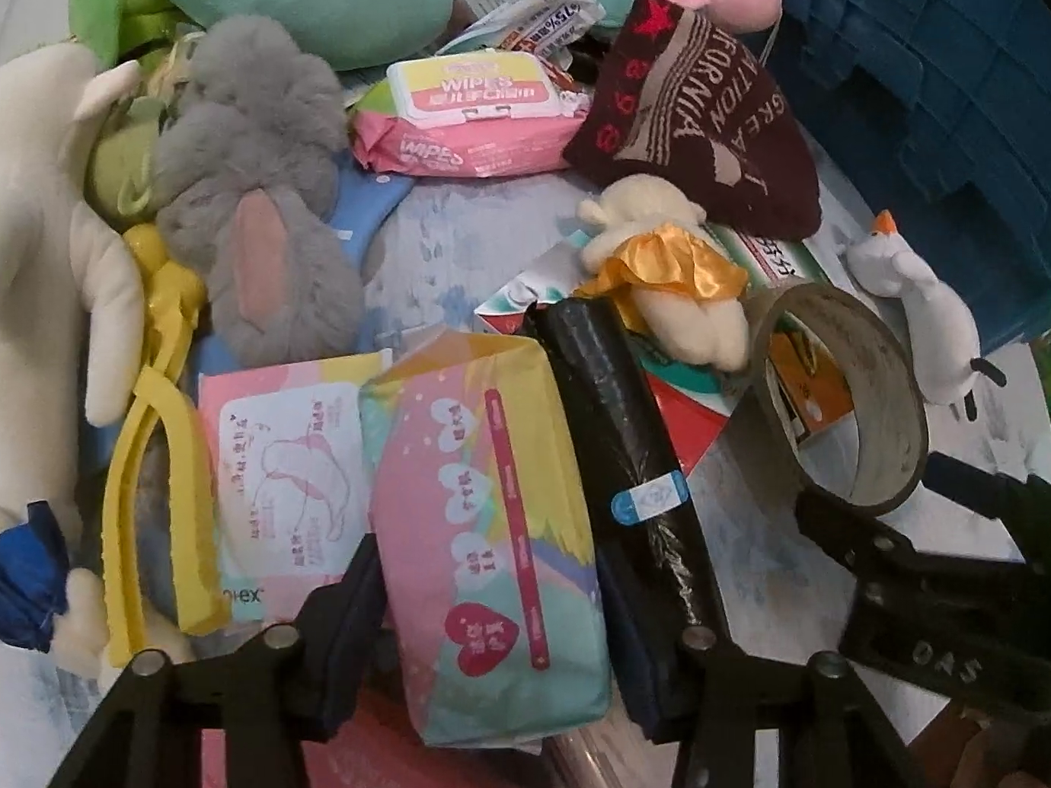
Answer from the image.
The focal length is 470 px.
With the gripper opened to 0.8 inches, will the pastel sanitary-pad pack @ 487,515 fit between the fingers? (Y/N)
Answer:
N.
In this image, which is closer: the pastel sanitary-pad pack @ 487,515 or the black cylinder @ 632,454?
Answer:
The pastel sanitary-pad pack.
